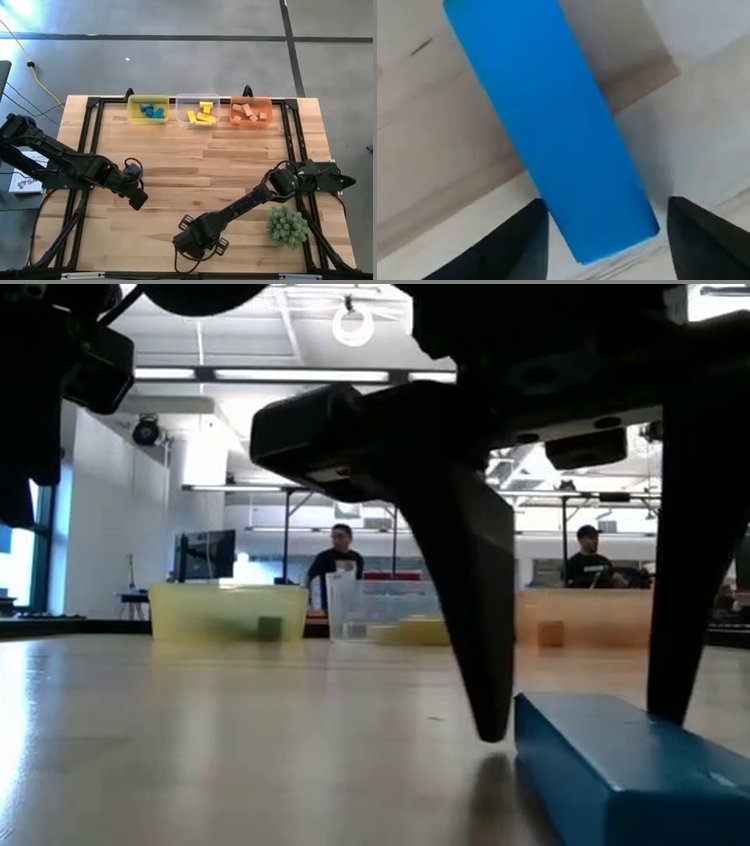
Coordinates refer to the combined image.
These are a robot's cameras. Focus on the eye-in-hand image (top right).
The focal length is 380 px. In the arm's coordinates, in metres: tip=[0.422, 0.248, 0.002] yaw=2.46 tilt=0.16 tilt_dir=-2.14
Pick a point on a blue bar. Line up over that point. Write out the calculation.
Blue bar: pixel (545, 100)
Going straight down, the gripper lands at: (613, 212)
Error right in the image ≈ -0.017 m
Error up in the image ≈ 0.032 m
Image right, in the arm's axes = (cos(yaw), sin(yaw)) = (cos(2.46), sin(2.46)) = (-0.777, 0.630)
Image up, in the arm's axes = (-sin(yaw), cos(yaw)) = (-0.630, -0.777)
Move = error right × image right + error up × image up = -0.017 × (-0.777, 0.630) + 0.032 × (-0.630, -0.777) = (-0.007, -0.036) m
Target = tip + move = (0.422, 0.248) + (-0.007, -0.036) = (0.415, 0.212) m
Distance to move = √((-0.007)² + (-0.036)²) = 0.037 m
Lined up before the move (within 0.02 m)? 0.037 ≥ 0.02, so no
